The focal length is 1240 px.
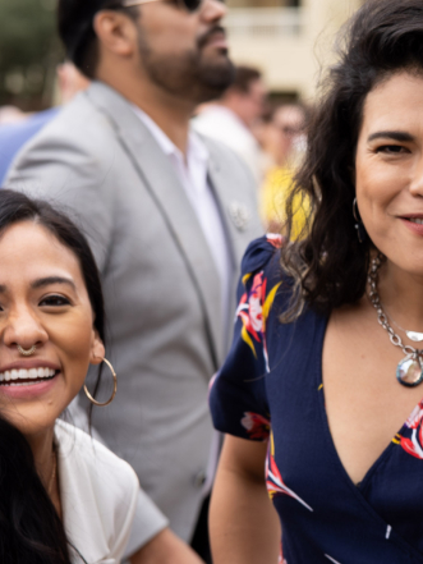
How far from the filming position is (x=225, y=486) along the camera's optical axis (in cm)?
227

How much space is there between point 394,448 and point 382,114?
0.50 m

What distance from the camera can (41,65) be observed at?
2387cm

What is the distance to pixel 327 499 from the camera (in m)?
1.82

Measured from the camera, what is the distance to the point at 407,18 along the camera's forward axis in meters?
1.89

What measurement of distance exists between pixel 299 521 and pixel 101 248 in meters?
1.10

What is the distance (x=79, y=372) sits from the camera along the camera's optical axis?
6.67ft

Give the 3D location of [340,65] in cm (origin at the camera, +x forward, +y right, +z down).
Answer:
(204, 21, -35)

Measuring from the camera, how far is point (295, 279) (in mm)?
2076

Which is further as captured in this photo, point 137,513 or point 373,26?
point 137,513

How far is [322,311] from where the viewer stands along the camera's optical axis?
6.64 ft

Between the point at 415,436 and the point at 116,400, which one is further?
the point at 116,400

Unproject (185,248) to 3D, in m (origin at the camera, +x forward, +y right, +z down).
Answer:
(2.96, -0.06, -0.08)

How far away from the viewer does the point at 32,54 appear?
23602 mm

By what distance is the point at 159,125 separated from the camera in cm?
322

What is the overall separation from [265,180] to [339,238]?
615 centimetres

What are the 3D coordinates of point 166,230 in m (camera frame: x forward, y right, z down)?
(2.96, -0.11, -0.12)

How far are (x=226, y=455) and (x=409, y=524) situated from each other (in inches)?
22.8

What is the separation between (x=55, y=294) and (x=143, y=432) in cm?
93

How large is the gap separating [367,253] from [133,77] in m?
1.34

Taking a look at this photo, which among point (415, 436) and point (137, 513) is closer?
point (415, 436)

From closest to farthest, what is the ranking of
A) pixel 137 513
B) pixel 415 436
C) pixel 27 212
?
1. pixel 415 436
2. pixel 27 212
3. pixel 137 513

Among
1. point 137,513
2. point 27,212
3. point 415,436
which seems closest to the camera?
point 415,436
